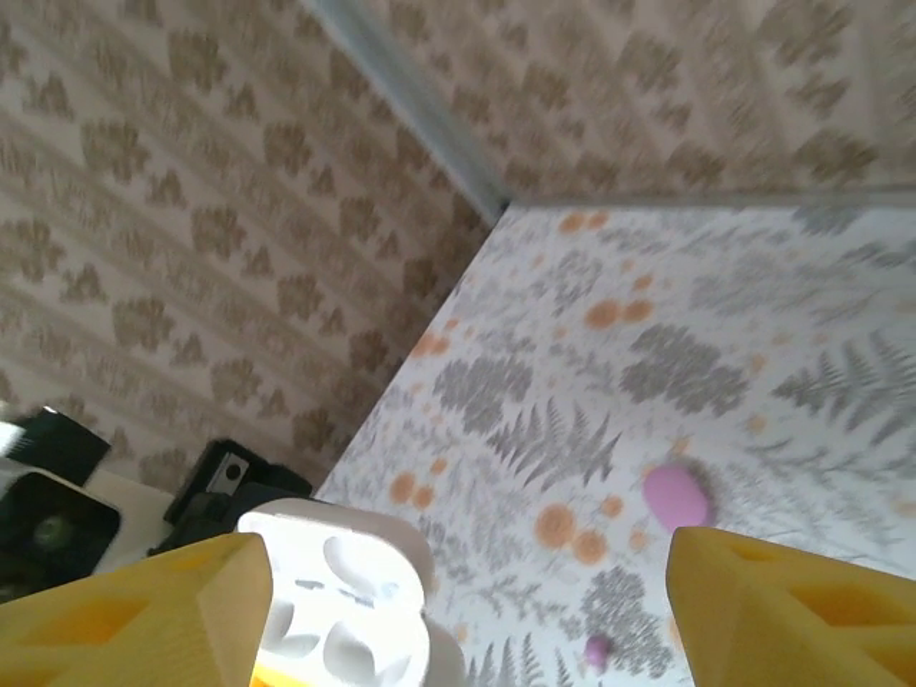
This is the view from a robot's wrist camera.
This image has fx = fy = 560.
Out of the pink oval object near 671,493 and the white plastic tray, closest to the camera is the white plastic tray.
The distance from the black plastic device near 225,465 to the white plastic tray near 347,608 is 9 cm.
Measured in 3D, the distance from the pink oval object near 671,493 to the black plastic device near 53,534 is 40 cm.
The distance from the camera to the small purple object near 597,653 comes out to 41 cm.
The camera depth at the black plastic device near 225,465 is 21 cm.
